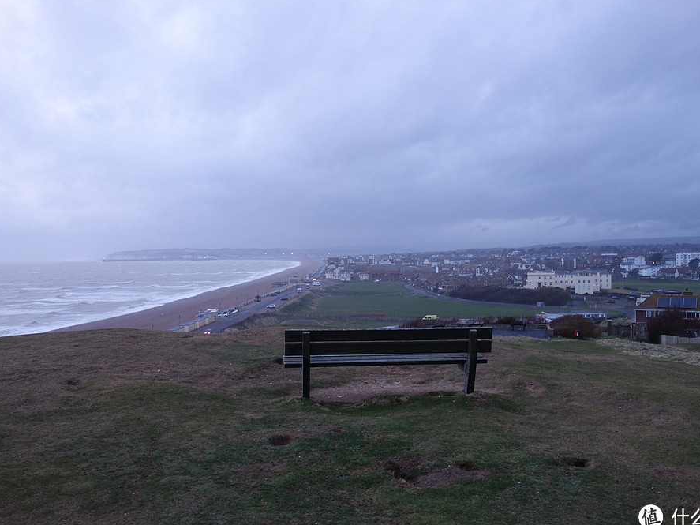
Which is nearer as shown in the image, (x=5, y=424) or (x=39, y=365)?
(x=5, y=424)

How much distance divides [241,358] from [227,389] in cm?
218

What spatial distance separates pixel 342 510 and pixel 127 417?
3268mm

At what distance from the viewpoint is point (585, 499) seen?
3777mm

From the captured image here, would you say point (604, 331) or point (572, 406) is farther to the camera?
point (604, 331)

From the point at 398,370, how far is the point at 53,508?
6.49 m

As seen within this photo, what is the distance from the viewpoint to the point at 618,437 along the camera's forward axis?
17.0 feet

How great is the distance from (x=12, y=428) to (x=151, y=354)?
422cm

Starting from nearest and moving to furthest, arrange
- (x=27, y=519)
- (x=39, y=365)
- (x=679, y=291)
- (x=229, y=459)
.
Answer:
(x=27, y=519) < (x=229, y=459) < (x=39, y=365) < (x=679, y=291)

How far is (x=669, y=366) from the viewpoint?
10.4m

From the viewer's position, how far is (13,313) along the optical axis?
39.0m

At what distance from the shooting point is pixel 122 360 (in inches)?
348

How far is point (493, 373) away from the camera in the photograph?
8667 mm

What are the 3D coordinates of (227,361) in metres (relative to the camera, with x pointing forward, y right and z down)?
(9.08, -2.39, 1.95)

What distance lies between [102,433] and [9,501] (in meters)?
1.38

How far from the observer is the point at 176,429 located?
526cm

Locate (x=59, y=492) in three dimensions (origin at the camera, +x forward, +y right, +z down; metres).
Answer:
(3.85, -2.40, 1.90)

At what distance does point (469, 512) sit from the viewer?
11.6 feet

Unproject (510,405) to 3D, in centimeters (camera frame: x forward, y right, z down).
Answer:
(644, 221, 197)

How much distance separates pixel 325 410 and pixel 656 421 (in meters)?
4.11

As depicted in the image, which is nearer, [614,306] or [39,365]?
[39,365]

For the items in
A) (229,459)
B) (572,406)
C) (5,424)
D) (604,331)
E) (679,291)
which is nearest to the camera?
(229,459)

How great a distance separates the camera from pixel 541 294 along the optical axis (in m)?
57.6
